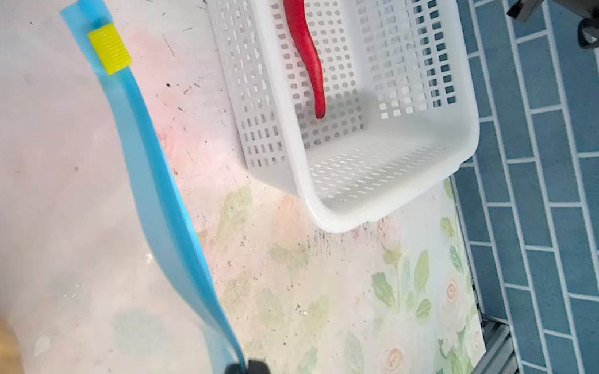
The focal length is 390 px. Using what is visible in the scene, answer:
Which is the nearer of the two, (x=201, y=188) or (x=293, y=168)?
(x=293, y=168)

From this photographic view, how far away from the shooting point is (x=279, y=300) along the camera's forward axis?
0.37 meters

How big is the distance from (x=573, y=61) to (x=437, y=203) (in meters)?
0.23

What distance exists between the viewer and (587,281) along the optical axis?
606mm

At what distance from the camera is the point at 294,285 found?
1.251 ft

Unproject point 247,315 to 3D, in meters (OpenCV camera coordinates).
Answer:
(-0.049, 0.104, 0.341)

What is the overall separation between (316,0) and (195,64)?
0.559 ft

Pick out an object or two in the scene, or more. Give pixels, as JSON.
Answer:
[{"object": "zipper", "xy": [152, 166]}, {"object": "little yellow slider", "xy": [110, 51]}]

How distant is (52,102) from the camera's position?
0.24 meters

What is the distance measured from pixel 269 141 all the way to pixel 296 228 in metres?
0.12

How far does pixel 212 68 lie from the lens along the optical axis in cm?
32.5

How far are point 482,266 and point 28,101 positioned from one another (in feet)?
2.26

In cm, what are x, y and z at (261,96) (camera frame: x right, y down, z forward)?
(-3.1, -6.2, 28.0)

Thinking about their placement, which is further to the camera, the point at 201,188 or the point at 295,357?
the point at 295,357

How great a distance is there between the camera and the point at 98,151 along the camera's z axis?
0.26 metres

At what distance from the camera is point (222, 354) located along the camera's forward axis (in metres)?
0.32

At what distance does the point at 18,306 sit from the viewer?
222 mm
